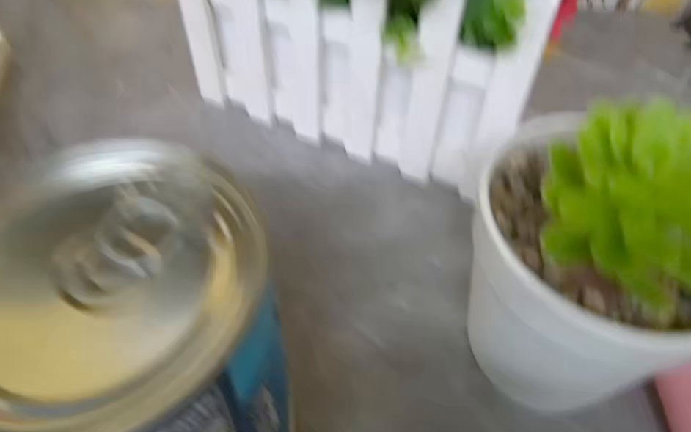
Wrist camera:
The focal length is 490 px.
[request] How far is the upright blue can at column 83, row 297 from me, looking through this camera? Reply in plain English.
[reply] It's about 4.2 inches away.
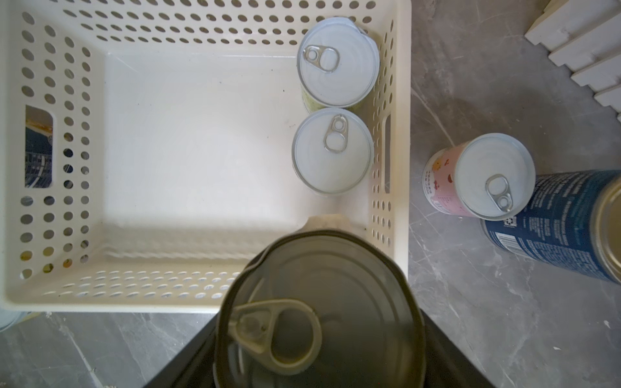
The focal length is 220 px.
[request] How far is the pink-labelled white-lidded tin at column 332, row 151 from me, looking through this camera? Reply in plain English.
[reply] It's about 7.8 inches away.
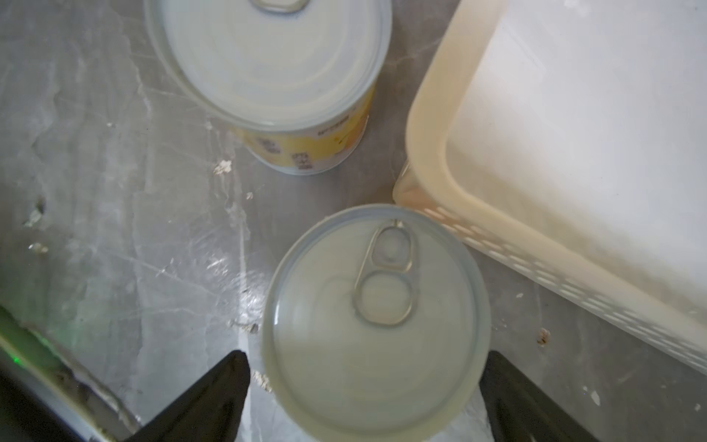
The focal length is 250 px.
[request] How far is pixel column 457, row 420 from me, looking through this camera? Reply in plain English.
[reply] It's about 5.8 inches away.
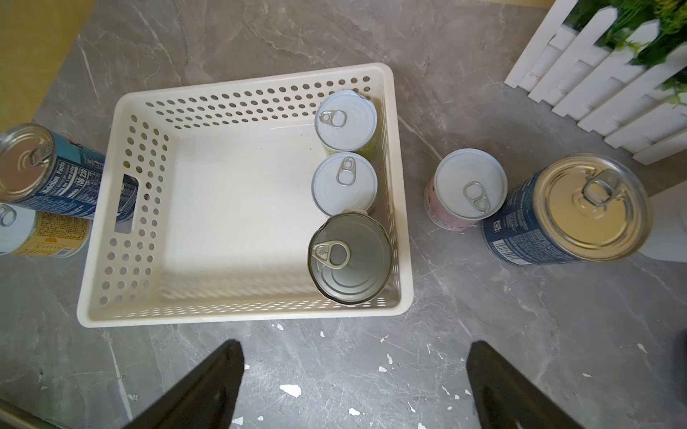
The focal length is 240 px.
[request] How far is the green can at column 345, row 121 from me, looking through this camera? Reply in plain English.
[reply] It's about 11.3 inches away.
